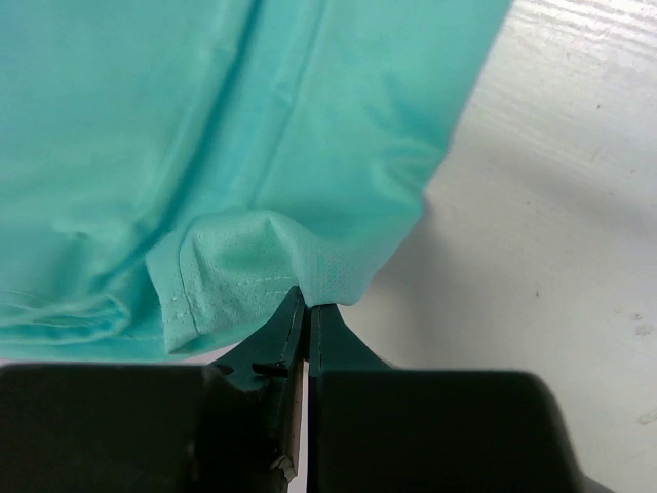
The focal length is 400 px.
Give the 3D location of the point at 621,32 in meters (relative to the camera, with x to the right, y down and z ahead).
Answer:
(0.116, -0.087, 0.158)

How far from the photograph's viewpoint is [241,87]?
9.12 inches

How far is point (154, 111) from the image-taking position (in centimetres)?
26.4

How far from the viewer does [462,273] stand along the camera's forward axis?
0.22 metres

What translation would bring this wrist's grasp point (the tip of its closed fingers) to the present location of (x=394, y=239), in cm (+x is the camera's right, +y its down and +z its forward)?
(4.2, -2.4, 6.8)

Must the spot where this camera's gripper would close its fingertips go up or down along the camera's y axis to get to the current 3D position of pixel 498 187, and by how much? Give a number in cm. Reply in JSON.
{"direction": "up", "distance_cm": 4.9}

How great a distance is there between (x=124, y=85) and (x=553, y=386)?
32.8 cm

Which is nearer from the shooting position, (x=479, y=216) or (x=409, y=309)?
(x=479, y=216)

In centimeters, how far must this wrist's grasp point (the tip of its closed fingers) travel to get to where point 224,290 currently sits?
4.5

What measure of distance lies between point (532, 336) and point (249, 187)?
0.605ft

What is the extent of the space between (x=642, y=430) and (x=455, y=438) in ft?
0.84

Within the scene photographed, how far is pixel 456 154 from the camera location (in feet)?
0.66

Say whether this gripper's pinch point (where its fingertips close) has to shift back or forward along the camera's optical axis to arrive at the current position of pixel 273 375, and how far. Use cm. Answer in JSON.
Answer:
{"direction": "back", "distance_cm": 7.7}

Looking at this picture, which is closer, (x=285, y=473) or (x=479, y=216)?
(x=285, y=473)

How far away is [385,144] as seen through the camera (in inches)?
8.30

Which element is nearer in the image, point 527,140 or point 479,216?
point 527,140

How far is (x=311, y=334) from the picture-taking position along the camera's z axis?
0.10 meters

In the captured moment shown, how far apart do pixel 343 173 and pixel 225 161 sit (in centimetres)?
7.8

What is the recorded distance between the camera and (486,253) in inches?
8.43

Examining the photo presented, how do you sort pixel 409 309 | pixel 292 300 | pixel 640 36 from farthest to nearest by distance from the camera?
pixel 409 309, pixel 640 36, pixel 292 300

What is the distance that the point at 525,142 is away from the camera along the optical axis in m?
0.19

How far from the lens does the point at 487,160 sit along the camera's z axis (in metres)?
0.20

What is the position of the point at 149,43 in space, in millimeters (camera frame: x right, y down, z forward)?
(-112, -131, 249)

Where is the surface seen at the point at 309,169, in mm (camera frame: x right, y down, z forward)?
(-11, -47, 231)

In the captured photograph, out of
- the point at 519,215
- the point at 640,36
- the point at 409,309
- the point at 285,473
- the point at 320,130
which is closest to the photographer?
the point at 285,473

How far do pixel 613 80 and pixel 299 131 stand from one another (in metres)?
0.15

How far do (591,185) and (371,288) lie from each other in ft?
0.42
